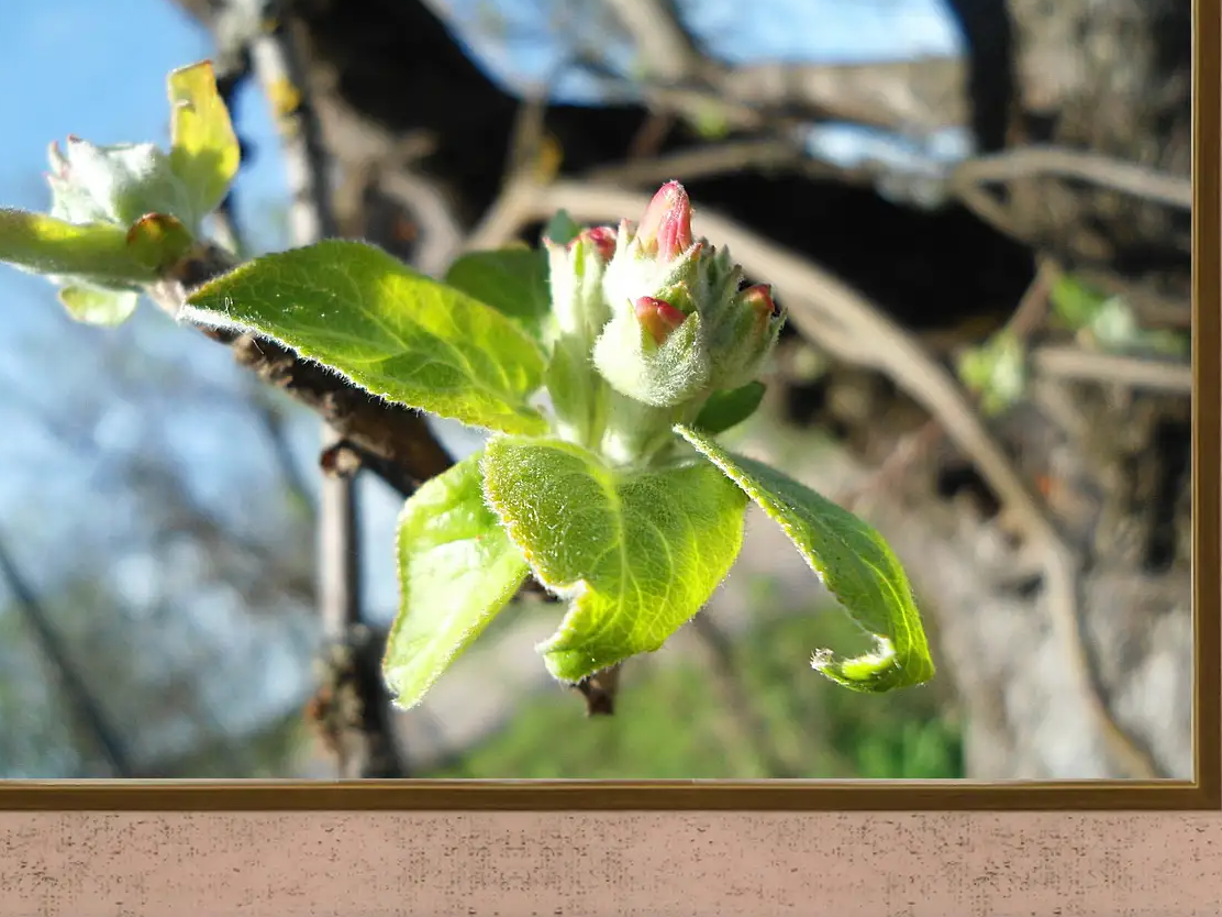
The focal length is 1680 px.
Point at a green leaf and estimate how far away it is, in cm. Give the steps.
Pixel: (386, 331)
Edge pixels: (223, 276), (536, 387)
Apparent span = √((536 - 223)² + (387 - 276)²) = 332 px
Actual span ≈ 3.3 cm
Distance = focal length × actual span / apparent span = 1680 × 3.3 / 332 = 16.7 cm
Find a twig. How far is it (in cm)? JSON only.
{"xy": [339, 494], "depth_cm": 24.5}
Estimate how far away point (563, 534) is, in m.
0.159
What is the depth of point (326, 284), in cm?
16.9
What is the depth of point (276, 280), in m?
0.164
